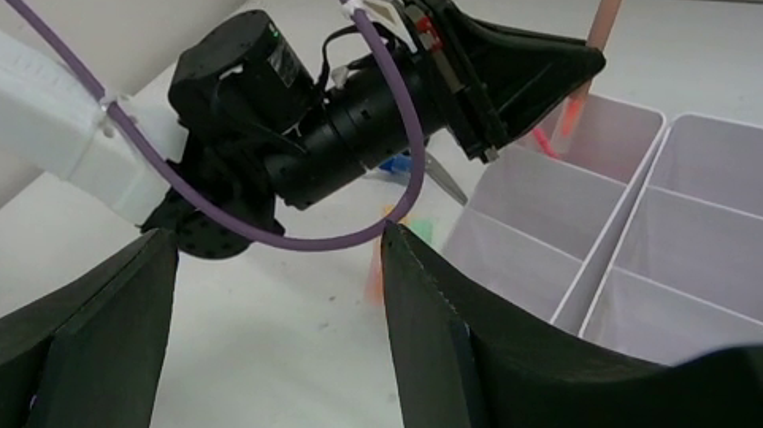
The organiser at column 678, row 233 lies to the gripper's right.
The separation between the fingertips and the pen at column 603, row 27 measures 31.0 cm.
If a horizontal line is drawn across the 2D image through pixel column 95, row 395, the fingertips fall above it.
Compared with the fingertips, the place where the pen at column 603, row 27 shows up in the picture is higher.
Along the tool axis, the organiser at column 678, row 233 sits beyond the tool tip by 12.7 cm.
